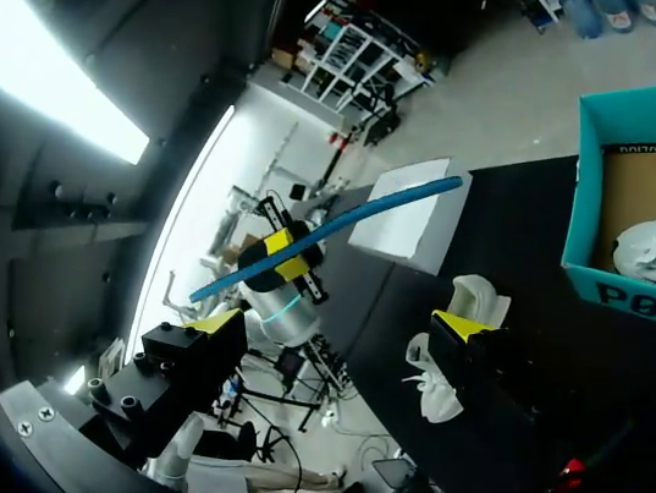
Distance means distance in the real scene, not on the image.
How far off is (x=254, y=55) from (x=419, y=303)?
5.375 m

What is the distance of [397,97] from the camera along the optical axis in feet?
11.748

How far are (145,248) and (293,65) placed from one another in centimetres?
457.8

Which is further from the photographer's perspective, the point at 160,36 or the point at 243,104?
the point at 243,104

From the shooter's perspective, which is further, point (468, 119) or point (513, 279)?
point (468, 119)

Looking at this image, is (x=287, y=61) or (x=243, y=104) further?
(x=243, y=104)

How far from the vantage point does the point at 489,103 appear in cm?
170.5

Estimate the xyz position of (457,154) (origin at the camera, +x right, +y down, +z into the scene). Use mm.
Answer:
(1122, -779, 1940)

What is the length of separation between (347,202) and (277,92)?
4328 millimetres

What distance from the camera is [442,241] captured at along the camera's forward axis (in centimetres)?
59.7

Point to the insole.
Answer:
(325, 229)

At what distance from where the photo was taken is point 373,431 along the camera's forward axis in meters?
1.416

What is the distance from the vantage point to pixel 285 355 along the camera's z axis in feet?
6.759

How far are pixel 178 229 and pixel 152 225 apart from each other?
578mm

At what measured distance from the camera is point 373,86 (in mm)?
3704

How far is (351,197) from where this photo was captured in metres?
1.386

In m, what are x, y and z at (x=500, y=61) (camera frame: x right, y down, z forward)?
(1.710, -1.798, 1.642)

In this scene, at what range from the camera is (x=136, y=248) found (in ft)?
12.974
